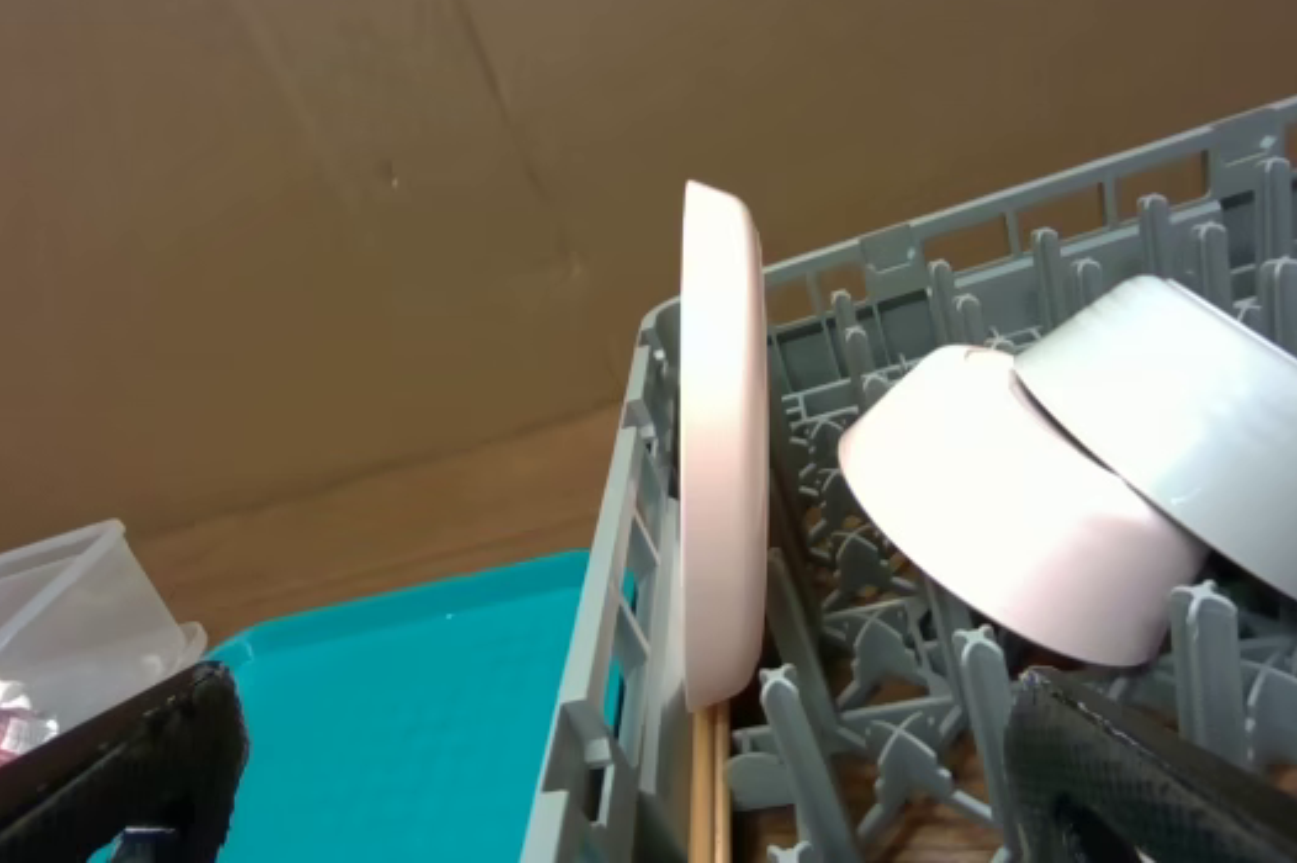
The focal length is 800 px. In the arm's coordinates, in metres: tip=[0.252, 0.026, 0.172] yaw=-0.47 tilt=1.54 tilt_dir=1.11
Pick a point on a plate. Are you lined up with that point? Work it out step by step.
Plate: at (723, 445)
Going straight down, the gripper lands: below the picture
Error right in the picture ≈ 0.015 m
Error up in the picture ≈ 0.110 m
Picture right, in the arm's axes = (cos(yaw), sin(yaw)) = (cos(-0.47), sin(-0.47)) = (0.892, -0.453)
Picture up, in the arm's axes = (-sin(yaw), cos(yaw)) = (0.453, 0.892)
Move = error right × picture right + error up × picture up = 0.015 × (0.892, -0.453) + 0.110 × (0.453, 0.892) = (0.063, 0.091) m
Goal = tip + move = (0.252, 0.026) + (0.063, 0.091) = (0.315, 0.117) m
Distance to move = √(0.063² + 0.091²) = 0.111 m
Lined up (within 0.02 m)? 0.111 ≥ 0.02, so no
